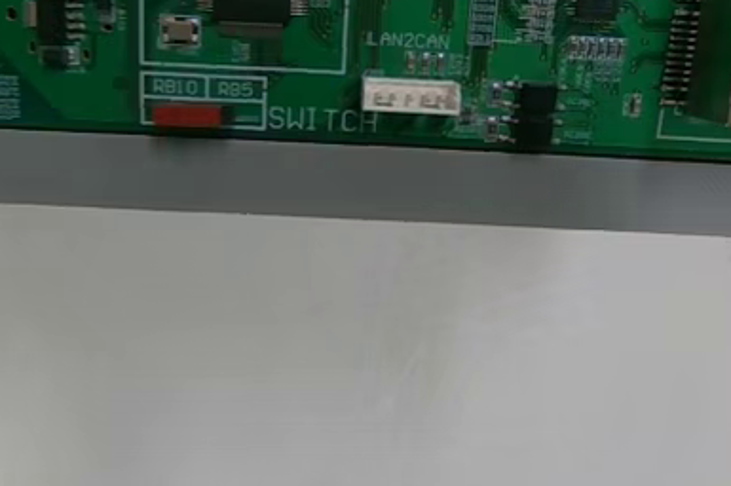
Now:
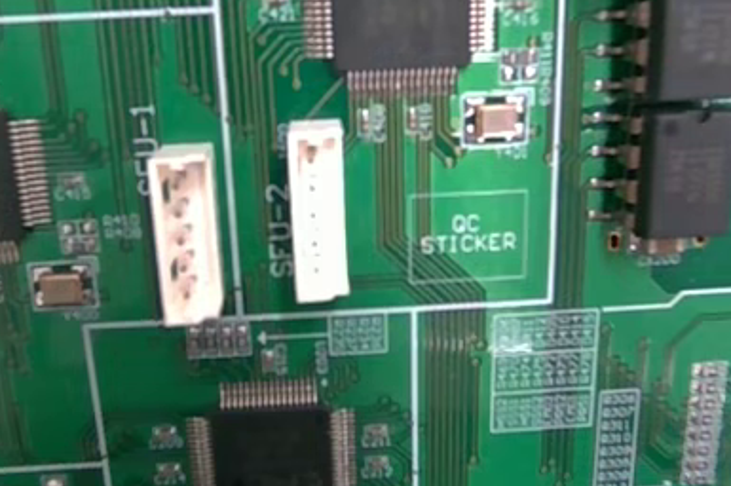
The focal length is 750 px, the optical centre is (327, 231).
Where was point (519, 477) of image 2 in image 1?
[416, 20]
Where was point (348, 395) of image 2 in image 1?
out of view
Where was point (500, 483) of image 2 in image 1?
[403, 23]
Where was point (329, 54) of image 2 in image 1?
out of view
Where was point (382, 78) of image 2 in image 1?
out of view
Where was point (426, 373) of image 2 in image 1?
out of view
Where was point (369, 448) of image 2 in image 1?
out of view
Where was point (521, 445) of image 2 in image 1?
out of view
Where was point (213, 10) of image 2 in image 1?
out of view
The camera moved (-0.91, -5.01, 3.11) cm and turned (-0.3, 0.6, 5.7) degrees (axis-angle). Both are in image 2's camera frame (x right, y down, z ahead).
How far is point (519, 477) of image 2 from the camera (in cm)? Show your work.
Same point in image 1: (416, 20)
Lens distortion: small
Without the rotation = (416, 20) rotated by (0.3, -0.6, -5.7) degrees = (387, 9)
Parallax in y = 9 − 477 = -468 px
Pixels from centre = 9 − 231 = -222 px
Depth = (focal length × move down − pixels from centre × move ahead) ÷ parallax = (750 × (-5.01) − (-222) × 3.11) ÷ (-468) = (-3757.5 − (-690.42)) ÷ (-468) = -3067.08 ÷ (-468) = 6.6 cm
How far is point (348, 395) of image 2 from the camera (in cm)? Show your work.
Same point in image 1: out of view, so can't triangulate
Depth by eye ≈ 6.2 cm
